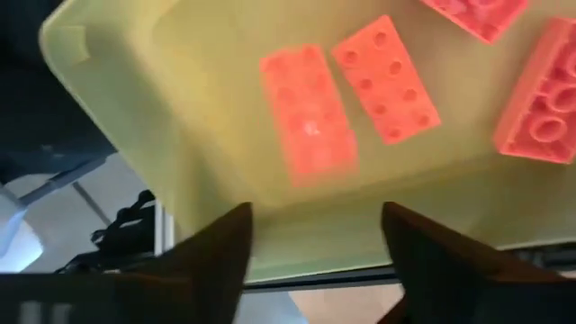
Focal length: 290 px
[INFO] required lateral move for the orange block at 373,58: Right.
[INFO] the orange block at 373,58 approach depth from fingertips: 68 mm.
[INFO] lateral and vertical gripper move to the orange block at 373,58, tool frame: Right: 34 mm / up: 53 mm.
